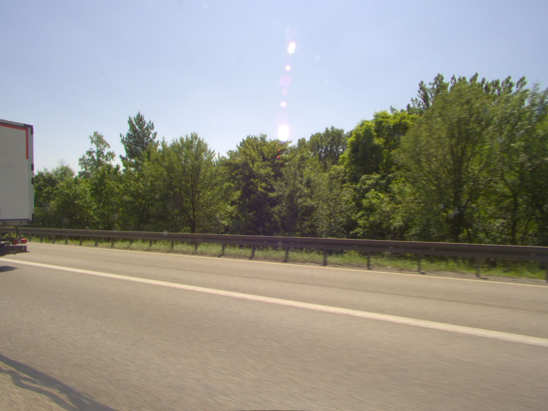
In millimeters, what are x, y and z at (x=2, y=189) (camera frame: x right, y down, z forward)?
(-7000, -390, 8574)

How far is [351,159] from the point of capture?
22258mm

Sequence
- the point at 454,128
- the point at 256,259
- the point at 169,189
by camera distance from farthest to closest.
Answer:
the point at 169,189 → the point at 454,128 → the point at 256,259

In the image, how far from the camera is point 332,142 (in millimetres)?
44907

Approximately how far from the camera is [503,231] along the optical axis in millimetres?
15191

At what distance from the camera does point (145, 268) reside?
9252 millimetres

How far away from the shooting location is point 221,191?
22.1m

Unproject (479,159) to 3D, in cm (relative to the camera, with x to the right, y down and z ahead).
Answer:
(830, -177, 1374)

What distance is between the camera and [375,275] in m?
8.17

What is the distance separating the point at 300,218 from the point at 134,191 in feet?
38.6

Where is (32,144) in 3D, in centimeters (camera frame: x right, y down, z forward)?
(-667, -162, 920)

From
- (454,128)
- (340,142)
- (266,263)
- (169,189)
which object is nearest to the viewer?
(266,263)

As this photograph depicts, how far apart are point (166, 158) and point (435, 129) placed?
15302 mm

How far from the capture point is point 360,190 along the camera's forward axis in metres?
19.9

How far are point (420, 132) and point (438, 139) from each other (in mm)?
1987

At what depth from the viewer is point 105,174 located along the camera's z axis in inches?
1127

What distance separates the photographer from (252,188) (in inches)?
889

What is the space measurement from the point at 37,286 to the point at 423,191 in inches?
498

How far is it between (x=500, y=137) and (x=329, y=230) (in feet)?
30.1

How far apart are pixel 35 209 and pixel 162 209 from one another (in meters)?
12.2

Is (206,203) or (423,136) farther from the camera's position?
(206,203)

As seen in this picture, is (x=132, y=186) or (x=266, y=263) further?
(x=132, y=186)

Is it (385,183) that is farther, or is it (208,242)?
(385,183)
